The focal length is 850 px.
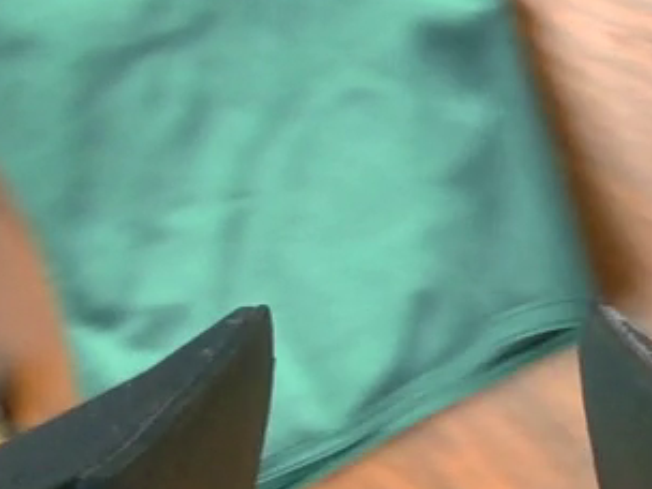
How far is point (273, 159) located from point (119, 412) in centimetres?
21.5

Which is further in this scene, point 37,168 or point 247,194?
point 37,168

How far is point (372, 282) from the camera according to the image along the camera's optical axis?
0.286 m

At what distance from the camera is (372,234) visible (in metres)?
0.285

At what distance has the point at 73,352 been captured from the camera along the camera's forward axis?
38.9 cm

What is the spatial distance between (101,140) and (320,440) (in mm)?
157

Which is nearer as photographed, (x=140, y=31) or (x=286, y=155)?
(x=286, y=155)

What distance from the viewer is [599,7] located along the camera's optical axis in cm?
22.7

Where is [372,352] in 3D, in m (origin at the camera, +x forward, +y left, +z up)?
(0.287, -0.016, -0.036)

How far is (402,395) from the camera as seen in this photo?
27.9 cm

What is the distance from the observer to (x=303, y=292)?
1.001 ft

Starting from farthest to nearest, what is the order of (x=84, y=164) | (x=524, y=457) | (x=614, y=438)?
1. (x=84, y=164)
2. (x=524, y=457)
3. (x=614, y=438)

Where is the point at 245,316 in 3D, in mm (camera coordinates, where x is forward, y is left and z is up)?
(138, 12, -11)

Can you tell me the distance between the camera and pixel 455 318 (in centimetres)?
26.4

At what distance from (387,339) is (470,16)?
0.355 ft

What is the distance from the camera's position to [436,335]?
269mm

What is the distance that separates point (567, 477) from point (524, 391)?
0.028 meters

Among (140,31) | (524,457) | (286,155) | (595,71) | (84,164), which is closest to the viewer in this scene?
(595,71)

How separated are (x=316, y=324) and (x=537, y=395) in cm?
8.5

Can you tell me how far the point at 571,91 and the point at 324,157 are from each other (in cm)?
9.2

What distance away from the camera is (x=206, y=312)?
337 mm

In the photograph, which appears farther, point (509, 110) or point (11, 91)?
point (11, 91)

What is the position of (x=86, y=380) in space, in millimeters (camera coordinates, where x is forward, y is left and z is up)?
(386, 103, -59)
